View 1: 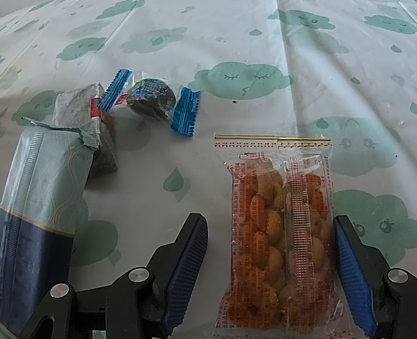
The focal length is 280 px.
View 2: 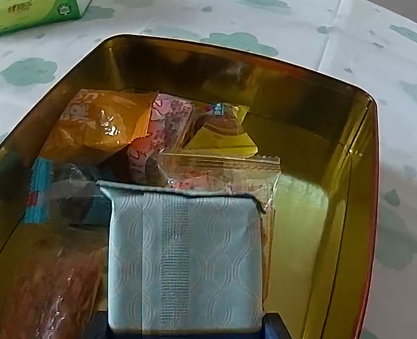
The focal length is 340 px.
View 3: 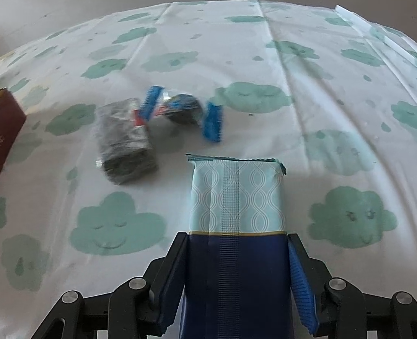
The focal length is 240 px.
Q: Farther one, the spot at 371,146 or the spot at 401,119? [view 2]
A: spot at 401,119
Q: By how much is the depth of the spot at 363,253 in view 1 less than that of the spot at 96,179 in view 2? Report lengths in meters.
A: 0.089
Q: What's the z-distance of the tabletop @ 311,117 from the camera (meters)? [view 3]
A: 0.181
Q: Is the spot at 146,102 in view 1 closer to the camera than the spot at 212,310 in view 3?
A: no
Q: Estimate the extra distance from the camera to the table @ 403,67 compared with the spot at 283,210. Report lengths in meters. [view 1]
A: 0.072
